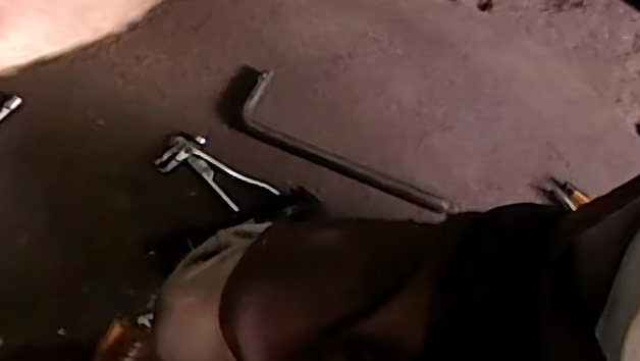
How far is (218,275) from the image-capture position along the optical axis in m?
0.681

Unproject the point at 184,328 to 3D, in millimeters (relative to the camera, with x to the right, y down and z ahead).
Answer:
(-144, 158, 660)

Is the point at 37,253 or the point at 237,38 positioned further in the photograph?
the point at 237,38

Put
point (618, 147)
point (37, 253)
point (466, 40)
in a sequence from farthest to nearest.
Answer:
point (466, 40), point (618, 147), point (37, 253)

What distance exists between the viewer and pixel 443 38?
1176mm

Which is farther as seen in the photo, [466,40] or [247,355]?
[466,40]

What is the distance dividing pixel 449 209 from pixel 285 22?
19.26 inches

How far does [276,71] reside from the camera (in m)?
1.143

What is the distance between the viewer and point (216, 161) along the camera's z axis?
1069 mm

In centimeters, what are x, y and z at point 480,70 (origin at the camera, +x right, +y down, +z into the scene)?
(29.1, -19.9, 112.6)

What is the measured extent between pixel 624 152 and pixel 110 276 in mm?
879

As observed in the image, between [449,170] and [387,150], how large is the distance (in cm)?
10.9

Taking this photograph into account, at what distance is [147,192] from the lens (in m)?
1.051

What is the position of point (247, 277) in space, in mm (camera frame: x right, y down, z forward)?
(-76, 102, 650)

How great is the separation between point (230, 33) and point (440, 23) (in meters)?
0.419

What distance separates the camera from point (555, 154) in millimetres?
1057

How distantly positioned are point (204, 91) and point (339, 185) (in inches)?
12.43

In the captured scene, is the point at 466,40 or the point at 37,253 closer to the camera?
the point at 37,253

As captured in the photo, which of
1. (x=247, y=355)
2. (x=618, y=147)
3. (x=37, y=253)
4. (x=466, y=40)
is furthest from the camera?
(x=466, y=40)

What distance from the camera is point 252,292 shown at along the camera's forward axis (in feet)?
2.074

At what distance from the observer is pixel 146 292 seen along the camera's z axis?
0.979 metres

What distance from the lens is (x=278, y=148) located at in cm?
107.1

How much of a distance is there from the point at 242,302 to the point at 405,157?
50.2 cm
